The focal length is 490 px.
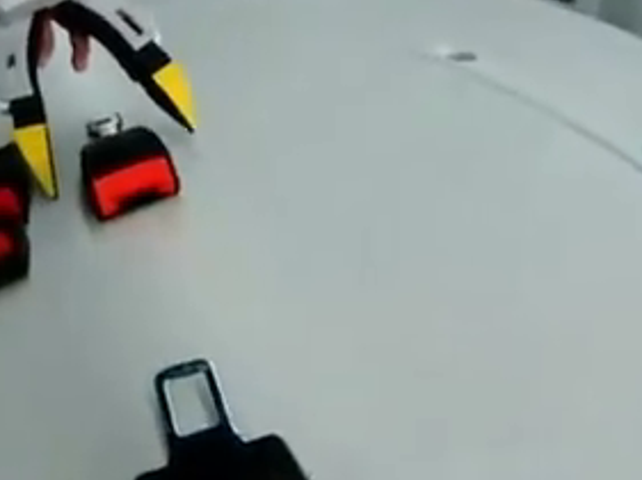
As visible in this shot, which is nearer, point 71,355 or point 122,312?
point 71,355

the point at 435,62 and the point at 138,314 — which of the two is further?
the point at 435,62

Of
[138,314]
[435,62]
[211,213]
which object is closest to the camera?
[138,314]

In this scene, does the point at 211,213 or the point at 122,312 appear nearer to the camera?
the point at 122,312

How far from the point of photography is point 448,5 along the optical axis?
2.364 ft

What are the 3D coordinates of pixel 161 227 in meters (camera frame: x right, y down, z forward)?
(-0.084, -0.008, 0.246)

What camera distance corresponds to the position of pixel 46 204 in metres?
0.27

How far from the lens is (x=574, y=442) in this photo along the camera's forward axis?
0.15 m

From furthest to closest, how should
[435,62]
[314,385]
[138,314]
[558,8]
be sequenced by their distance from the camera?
[558,8], [435,62], [138,314], [314,385]

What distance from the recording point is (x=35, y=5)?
0.778 ft

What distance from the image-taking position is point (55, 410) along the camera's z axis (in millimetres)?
155

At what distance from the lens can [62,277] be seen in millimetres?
216

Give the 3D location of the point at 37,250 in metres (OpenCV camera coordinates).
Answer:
(-0.156, 0.002, 0.236)

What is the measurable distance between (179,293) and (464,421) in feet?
0.43

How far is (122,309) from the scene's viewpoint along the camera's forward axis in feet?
0.65

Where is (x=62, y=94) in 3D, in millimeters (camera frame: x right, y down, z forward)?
(-267, -169, 456)

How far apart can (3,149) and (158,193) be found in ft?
0.65

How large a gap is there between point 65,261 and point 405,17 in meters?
0.58

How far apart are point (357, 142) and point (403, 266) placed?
0.397 feet

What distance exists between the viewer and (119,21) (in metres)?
0.28

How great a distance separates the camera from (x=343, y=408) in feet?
0.53

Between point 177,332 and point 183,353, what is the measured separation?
0.47 inches

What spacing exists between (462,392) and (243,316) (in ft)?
0.30
